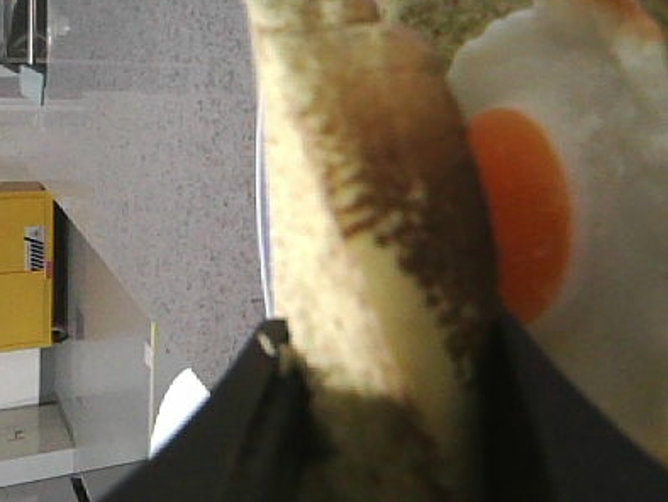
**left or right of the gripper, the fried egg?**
right

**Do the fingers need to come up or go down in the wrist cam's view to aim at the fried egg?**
up

